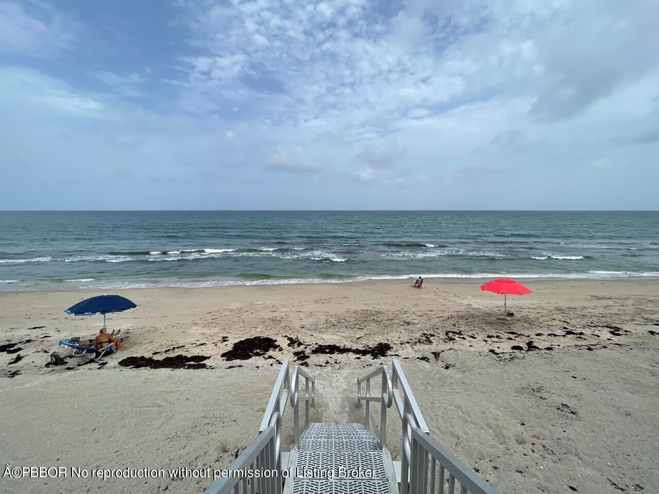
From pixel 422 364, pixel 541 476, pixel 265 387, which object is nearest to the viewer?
pixel 541 476

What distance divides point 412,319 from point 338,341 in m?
3.65

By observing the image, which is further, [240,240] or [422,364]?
[240,240]

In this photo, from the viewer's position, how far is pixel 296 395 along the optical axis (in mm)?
3590

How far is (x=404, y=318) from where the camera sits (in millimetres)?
11078

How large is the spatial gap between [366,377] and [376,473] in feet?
4.91

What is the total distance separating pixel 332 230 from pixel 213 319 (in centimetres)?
4218

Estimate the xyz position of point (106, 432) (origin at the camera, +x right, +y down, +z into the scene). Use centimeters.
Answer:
(-389, 324, 493)

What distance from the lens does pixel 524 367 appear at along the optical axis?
7.07 m

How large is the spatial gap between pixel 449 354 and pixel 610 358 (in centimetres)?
401

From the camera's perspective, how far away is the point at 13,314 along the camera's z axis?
11.8 metres

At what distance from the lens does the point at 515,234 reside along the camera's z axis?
145 feet

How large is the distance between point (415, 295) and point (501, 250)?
2071cm

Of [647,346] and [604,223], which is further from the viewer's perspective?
[604,223]

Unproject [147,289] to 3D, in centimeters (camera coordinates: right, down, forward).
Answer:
(-1056, 246, 1636)

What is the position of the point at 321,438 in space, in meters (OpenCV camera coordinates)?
(-0.12, 2.62, 3.86)

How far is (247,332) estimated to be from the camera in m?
9.71

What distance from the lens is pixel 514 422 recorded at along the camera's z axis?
16.7 ft

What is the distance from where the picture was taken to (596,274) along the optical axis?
20.2 m

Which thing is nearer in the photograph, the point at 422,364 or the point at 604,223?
the point at 422,364

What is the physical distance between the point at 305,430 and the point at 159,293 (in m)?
14.4

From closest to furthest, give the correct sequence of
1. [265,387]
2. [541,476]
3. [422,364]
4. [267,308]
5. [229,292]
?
1. [541,476]
2. [265,387]
3. [422,364]
4. [267,308]
5. [229,292]

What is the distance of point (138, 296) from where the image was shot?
49.1 feet
